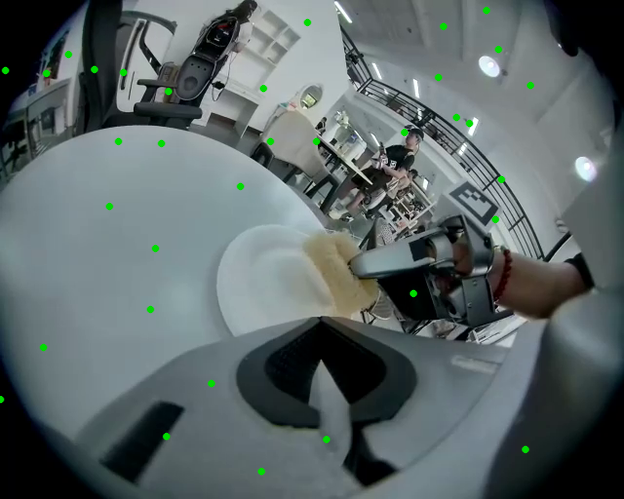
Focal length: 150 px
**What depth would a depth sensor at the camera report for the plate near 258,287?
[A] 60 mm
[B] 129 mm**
[B] 129 mm

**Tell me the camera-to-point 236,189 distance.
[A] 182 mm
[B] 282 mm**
[A] 182 mm

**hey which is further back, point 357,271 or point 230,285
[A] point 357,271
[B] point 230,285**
[A] point 357,271

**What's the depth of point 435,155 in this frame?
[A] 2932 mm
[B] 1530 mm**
[A] 2932 mm

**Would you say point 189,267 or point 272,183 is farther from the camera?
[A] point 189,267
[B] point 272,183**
[B] point 272,183

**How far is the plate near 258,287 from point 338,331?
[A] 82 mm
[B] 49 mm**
[A] 82 mm

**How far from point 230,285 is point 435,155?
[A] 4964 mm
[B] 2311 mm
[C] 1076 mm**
[A] 4964 mm

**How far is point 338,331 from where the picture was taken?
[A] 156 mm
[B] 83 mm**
[B] 83 mm

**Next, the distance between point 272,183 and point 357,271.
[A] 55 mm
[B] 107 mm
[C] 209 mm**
[C] 209 mm

